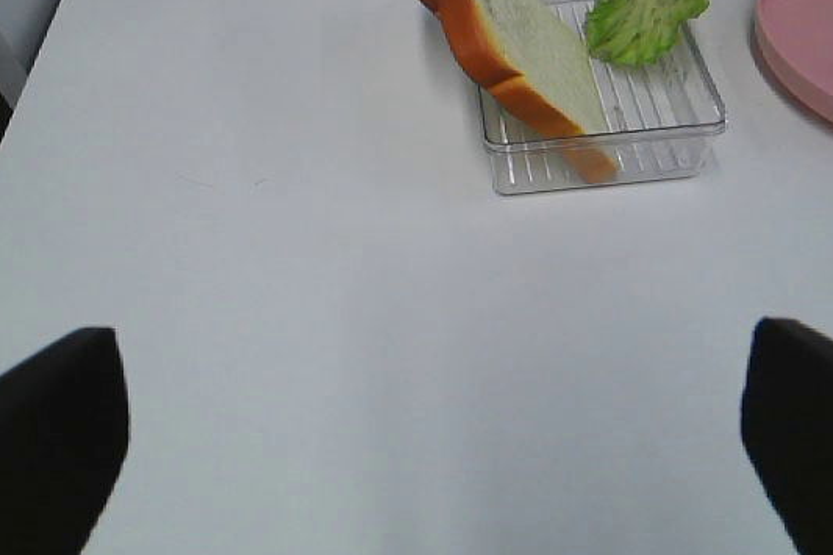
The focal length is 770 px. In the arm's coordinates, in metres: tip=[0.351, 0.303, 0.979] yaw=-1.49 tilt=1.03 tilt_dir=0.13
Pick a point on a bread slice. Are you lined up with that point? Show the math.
Bread slice: at (539, 52)
Where the gripper would land, going straight down: below the picture
Gap right in the picture ~ 0.051 m
Gap up in the picture ~ 0.276 m
Picture right, in the arm's axes = (cos(yaw), sin(yaw)) = (cos(-1.49), sin(-1.49)) = (0.081, -0.997)
Picture up, in the arm's axes = (-sin(yaw), cos(yaw)) = (0.997, 0.081)
Move = gap right * picture right + gap up * picture up = 0.051 * (0.081, -0.997) + 0.276 * (0.997, 0.081) = (0.279, -0.028) m
New position = tip + move = (0.351, 0.303) + (0.279, -0.028) = (0.630, 0.275) m
Distance to move = sqrt(0.279**2 + (-0.028)**2) = 0.280 m
Lined up (within 0.02 m)? 0.280 >= 0.02, so no
